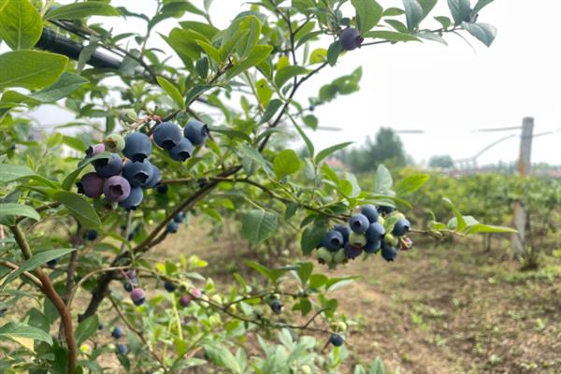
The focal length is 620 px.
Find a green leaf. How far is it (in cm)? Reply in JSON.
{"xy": [60, 88], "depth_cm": 33.0}
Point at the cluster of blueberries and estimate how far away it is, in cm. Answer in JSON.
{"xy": [137, 162], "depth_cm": 33.6}
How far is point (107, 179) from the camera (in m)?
0.331
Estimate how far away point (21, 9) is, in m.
0.292
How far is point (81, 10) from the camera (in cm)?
38.5
